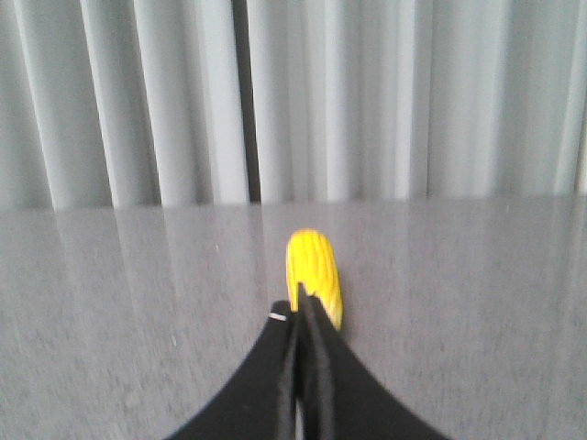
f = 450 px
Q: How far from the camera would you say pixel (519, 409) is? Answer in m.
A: 0.29 m
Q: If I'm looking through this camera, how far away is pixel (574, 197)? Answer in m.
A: 0.73 m
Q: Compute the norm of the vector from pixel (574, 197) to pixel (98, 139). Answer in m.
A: 0.79 m
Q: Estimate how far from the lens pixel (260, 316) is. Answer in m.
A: 0.42 m
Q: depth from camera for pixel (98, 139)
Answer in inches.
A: 31 in
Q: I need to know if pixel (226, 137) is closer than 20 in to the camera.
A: no
